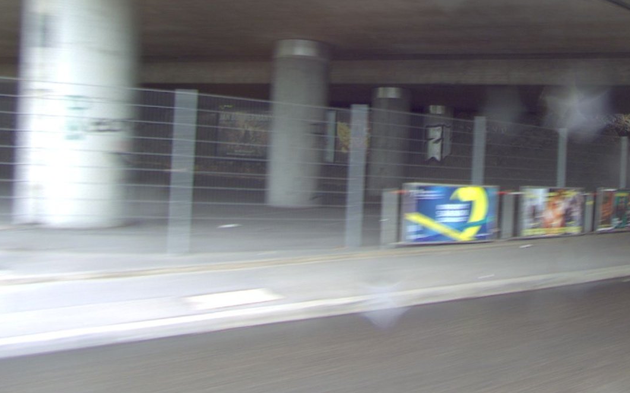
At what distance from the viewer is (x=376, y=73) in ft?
72.7

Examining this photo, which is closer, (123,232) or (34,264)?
(34,264)

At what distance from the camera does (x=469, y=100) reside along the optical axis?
2845 cm

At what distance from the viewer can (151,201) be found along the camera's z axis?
15.0m

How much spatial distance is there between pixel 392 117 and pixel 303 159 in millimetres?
7843

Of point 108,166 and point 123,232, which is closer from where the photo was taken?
point 123,232

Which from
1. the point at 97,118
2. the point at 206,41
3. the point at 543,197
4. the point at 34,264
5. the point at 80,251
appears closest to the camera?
the point at 34,264

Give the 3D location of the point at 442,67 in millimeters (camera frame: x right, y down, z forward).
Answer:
(4691, -4576, 20982)

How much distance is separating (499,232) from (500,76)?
11242 millimetres

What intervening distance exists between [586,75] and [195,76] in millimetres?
16061

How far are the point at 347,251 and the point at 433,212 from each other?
5.62ft

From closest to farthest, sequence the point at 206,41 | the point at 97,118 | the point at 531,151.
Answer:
the point at 97,118 → the point at 206,41 → the point at 531,151

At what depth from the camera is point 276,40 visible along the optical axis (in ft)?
53.1

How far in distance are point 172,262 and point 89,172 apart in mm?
3071

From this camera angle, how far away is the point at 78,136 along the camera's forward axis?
9588 mm

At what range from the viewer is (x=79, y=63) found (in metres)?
9.48

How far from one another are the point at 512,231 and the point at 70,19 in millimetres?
7997

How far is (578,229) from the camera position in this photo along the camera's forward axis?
37.4 feet

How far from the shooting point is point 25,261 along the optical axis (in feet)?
23.8

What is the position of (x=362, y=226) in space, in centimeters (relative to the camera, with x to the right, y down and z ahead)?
(90, 54, 1092)

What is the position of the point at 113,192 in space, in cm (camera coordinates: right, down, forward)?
(-323, -8, 1002)

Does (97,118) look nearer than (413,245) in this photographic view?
No

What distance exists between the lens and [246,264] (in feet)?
25.5
